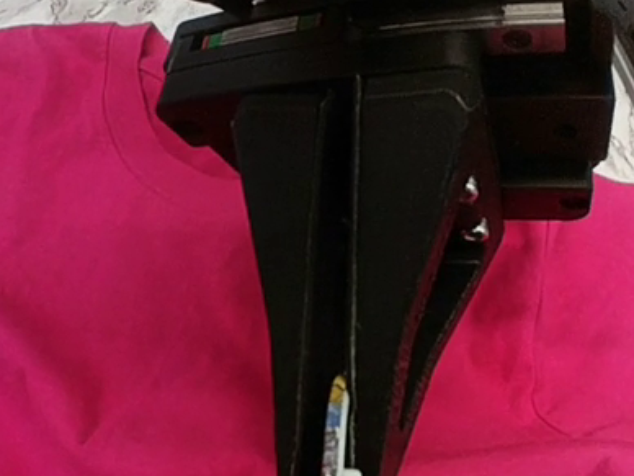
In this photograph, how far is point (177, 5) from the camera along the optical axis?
313mm

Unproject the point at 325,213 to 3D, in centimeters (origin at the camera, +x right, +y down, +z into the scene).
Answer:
(0.2, -0.5, 10.5)

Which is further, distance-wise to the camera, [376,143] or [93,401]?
[93,401]

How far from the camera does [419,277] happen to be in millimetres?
92

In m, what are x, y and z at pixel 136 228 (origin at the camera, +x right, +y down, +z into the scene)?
(-0.073, -0.004, 0.216)

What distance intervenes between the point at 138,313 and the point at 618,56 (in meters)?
0.355

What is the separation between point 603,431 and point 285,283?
0.160 meters

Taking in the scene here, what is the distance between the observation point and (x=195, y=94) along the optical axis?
0.382ft

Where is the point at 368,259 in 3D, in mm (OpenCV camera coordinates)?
(9, 4, 96)

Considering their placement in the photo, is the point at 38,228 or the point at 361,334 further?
the point at 38,228

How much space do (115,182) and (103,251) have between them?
34 millimetres

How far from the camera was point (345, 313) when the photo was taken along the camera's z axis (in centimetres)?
10.9

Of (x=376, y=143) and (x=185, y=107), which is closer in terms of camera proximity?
(x=376, y=143)

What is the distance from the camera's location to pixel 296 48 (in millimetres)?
111

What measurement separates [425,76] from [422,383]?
0.066 m

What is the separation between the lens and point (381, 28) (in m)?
0.105

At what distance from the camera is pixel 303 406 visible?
0.330ft

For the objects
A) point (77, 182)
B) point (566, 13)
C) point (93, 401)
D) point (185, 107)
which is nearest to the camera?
point (566, 13)

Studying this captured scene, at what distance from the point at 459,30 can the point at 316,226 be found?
0.047 metres

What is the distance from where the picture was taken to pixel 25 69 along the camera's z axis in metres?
0.259

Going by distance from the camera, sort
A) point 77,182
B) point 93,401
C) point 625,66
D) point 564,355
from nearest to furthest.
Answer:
point 93,401
point 564,355
point 77,182
point 625,66

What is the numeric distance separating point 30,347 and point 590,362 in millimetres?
220

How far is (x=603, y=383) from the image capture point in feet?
0.653
